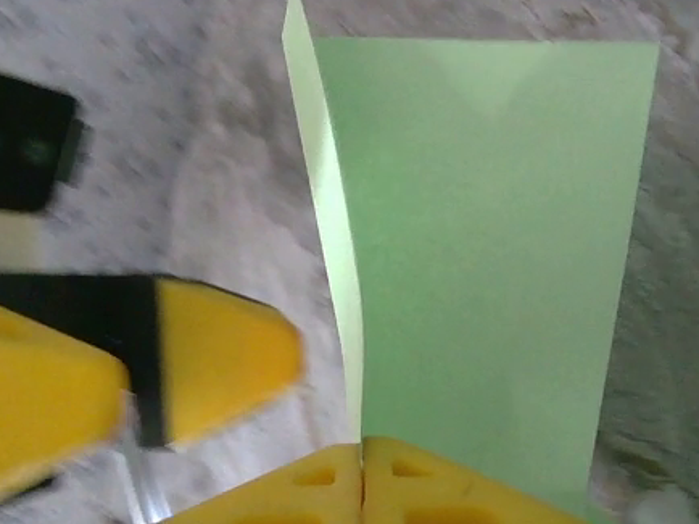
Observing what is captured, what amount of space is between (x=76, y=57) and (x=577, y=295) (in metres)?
0.549

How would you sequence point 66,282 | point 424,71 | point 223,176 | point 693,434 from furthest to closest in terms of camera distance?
point 223,176 > point 66,282 > point 693,434 > point 424,71

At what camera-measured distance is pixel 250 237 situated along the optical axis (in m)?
0.447

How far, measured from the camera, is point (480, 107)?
110 millimetres

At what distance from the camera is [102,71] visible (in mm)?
565

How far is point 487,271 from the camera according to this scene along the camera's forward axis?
114 mm

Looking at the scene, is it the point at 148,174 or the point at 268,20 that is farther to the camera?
the point at 148,174

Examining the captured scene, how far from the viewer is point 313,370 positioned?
0.357 meters

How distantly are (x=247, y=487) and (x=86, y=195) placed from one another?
57.5 cm

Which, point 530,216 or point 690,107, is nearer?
point 530,216

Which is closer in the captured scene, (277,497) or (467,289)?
(277,497)

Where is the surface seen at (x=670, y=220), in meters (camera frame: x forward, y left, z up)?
(0.182, -0.094, 0.012)

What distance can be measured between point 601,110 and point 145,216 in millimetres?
577

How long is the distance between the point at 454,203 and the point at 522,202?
0.013m

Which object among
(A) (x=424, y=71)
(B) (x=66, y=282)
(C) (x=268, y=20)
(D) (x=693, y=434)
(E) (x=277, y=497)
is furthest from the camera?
(C) (x=268, y=20)

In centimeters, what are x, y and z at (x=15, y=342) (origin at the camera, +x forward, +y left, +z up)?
(12.3, 6.5, -1.6)

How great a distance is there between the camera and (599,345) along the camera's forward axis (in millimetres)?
121

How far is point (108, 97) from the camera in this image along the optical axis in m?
0.573

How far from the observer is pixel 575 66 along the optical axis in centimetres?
10.7

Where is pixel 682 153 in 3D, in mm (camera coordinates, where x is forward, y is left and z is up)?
(181, -97, 32)

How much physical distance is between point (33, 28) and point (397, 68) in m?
0.522

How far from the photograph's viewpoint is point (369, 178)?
0.370ft

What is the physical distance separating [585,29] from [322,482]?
0.626 ft
